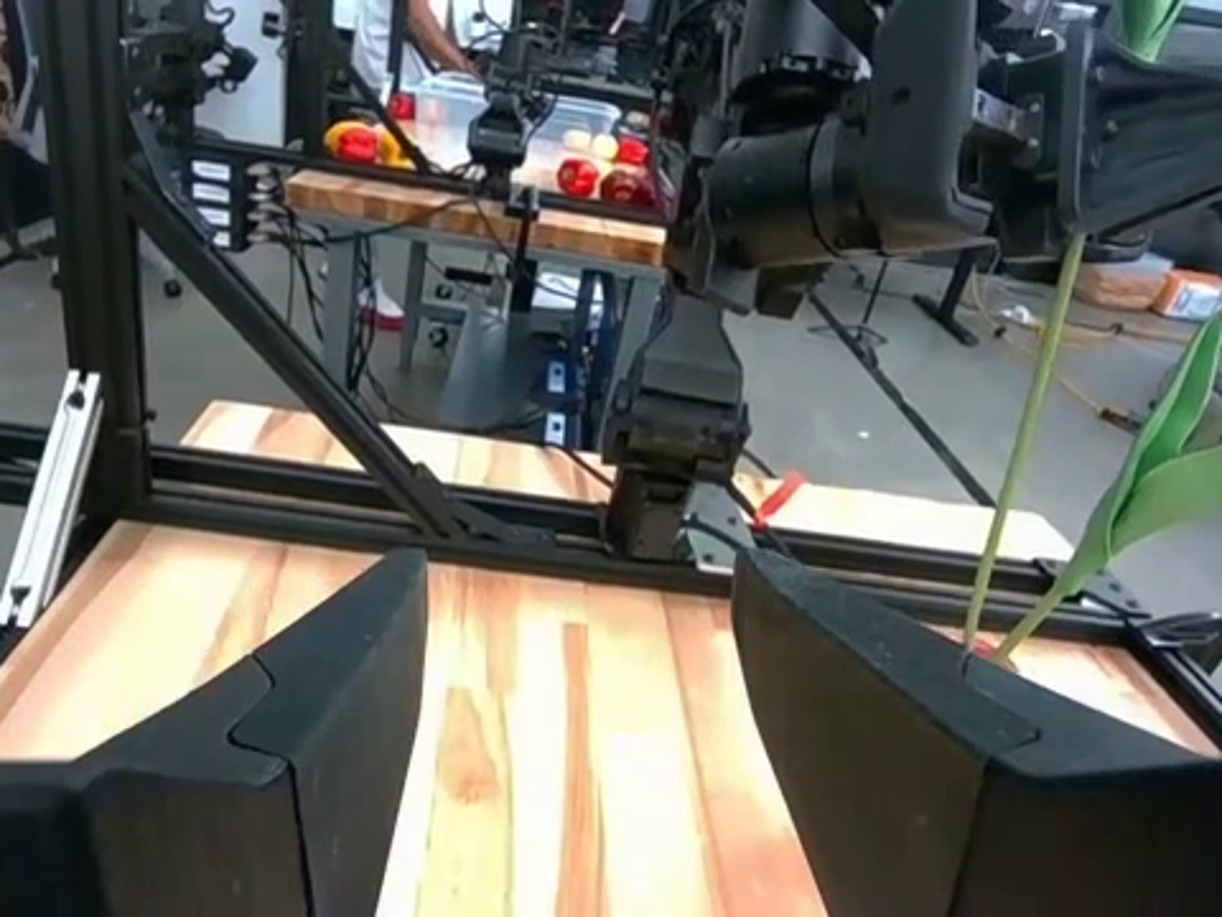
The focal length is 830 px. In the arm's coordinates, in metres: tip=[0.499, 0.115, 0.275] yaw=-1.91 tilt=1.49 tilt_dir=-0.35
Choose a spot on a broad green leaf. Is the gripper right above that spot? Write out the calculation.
Broad green leaf: pixel (1220, 475)
Going straight down, the gripper lands: below the picture
Gap right in the picture: about 0.199 m
Gap up in the picture: about 0.127 m
Picture right, in the arm's axes = (cos(yaw), sin(yaw)) = (cos(-1.91), sin(-1.91)) = (-0.333, -0.943)
Picture up, in the arm's axes = (-sin(yaw), cos(yaw)) = (0.943, -0.333)
Move = gap right * picture right + gap up * picture up = 0.199 * (-0.333, -0.943) + 0.127 * (0.943, -0.333) = (0.053, -0.230) m
Target = tip + move = (0.499, 0.115) + (0.053, -0.230) = (0.552, -0.115) m
Distance to move = sqrt(0.053^2 + (-0.230)^2) = 0.236 m
Lined up (within 0.02 m)? 0.236 >= 0.02, so no
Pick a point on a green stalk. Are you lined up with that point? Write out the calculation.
Green stalk: pixel (1078, 240)
Going straight down, the gripper lands: below the picture
Gap right in the picture: about 0.165 m
Gap up in the picture: about 0.179 m
Picture right, in the arm's axes = (cos(yaw), sin(yaw)) = (cos(-1.91), sin(-1.91)) = (-0.333, -0.943)
Picture up, in the arm's axes = (-sin(yaw), cos(yaw)) = (0.943, -0.333)
Move = gap right * picture right + gap up * picture up = 0.165 * (-0.333, -0.943) + 0.179 * (0.943, -0.333) = (0.114, -0.215) m
Target = tip + move = (0.499, 0.115) + (0.114, -0.215) = (0.613, -0.100) m
Distance to move = sqrt(0.114^2 + (-0.215)^2) = 0.243 m
Lined up (within 0.02 m)? 0.243 >= 0.02, so no
